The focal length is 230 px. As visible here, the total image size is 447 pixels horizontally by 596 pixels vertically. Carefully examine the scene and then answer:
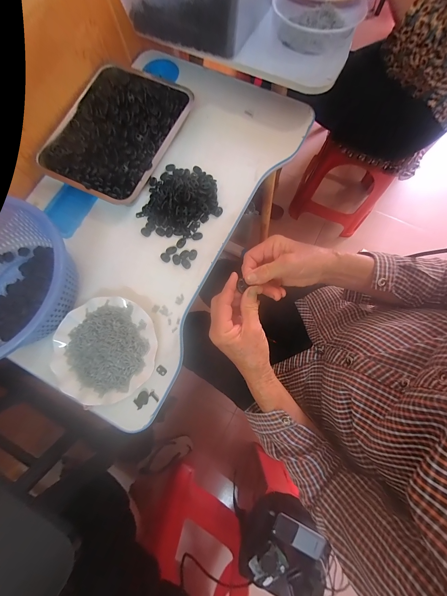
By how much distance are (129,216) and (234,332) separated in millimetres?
365

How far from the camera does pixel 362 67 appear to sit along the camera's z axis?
0.64 meters

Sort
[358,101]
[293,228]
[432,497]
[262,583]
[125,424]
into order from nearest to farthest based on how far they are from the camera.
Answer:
[432,497] → [125,424] → [262,583] → [358,101] → [293,228]

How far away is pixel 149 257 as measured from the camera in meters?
0.47

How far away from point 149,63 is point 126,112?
0.21 metres

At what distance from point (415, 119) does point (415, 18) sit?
34.2cm

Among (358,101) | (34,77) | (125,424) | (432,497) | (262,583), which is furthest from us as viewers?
(358,101)

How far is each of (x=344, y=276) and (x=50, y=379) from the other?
520 mm

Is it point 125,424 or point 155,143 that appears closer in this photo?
point 125,424

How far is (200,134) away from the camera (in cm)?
52.3

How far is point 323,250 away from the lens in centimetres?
31.1

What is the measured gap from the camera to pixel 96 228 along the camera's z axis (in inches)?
19.37

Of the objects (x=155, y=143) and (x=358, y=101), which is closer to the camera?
(x=155, y=143)

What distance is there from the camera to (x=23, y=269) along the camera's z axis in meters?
0.46

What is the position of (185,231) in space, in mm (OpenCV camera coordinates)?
(-78, -137, 470)

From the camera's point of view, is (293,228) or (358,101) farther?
(293,228)

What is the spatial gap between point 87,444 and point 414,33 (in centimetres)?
110.4

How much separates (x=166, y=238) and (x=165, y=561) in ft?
2.91

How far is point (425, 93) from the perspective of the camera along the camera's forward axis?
21.05 inches

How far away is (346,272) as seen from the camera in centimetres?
33.0

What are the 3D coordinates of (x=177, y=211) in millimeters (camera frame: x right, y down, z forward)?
(-94, -175, 463)

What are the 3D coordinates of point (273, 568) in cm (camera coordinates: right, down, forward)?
(12.3, 66.1, 55.8)

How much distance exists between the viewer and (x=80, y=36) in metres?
0.46
